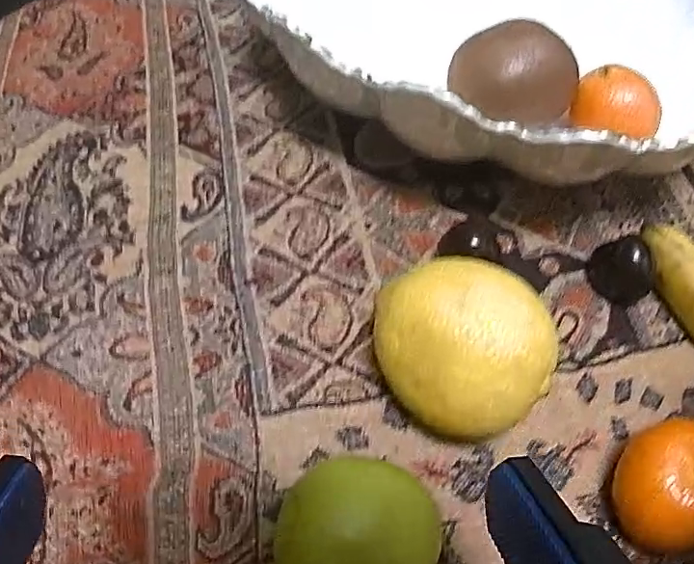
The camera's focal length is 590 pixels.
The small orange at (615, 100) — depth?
24.6 centimetres

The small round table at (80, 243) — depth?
23.7 centimetres

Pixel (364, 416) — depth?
20.4 centimetres

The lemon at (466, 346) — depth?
17.0 centimetres

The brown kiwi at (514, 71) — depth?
23.9 centimetres

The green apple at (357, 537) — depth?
14.2 centimetres

